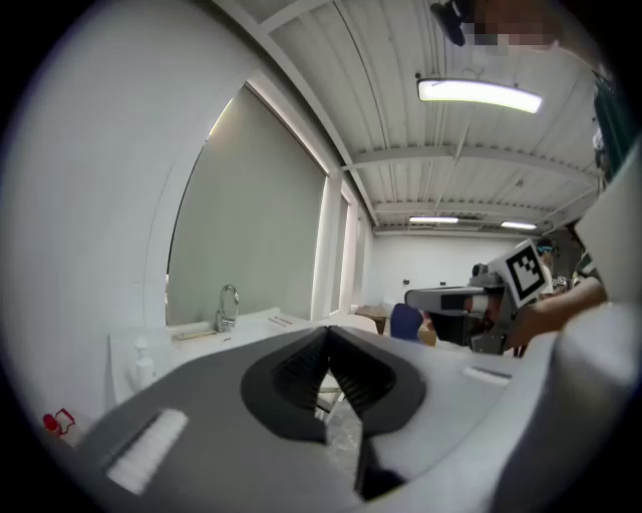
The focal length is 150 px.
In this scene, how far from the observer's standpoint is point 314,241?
1.813 metres

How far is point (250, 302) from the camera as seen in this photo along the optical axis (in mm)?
1014

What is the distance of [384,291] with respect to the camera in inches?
156.02

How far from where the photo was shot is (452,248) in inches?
134.02

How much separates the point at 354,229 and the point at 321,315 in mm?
1686

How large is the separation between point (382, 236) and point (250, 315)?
4092mm

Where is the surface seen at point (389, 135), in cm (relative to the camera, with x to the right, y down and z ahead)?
(83.3, -150.8, 149.8)

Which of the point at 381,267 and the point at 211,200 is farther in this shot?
the point at 381,267

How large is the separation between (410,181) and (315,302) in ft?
8.555

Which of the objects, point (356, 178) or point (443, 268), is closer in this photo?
point (356, 178)

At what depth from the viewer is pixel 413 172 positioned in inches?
82.65

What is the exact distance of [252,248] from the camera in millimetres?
1028

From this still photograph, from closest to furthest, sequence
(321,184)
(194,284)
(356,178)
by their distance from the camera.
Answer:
(194,284) → (321,184) → (356,178)

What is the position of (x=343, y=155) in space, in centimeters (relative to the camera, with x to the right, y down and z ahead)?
(27.0, -131.5, 175.0)

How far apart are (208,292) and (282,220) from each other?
2.695ft

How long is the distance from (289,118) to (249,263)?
139.4 cm

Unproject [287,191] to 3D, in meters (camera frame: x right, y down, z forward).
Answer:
(-0.332, -0.605, 1.332)

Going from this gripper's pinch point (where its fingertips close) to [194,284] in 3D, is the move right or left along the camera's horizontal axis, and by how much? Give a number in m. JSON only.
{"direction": "left", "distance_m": 0.710}

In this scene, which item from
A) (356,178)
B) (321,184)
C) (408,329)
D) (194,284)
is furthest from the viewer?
(356,178)

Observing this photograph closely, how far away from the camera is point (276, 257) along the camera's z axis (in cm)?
125.2

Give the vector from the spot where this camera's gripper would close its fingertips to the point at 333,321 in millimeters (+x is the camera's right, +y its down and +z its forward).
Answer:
(121, 738, 1638)

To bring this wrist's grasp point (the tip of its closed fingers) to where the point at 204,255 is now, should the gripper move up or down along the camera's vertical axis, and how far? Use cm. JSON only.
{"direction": "up", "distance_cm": 5.5}

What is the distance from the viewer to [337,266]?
241.7cm

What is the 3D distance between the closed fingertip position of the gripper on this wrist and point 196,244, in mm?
910

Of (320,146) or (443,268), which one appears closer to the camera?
(320,146)

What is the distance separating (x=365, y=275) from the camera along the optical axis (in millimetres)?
3636

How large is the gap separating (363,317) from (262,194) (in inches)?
76.48
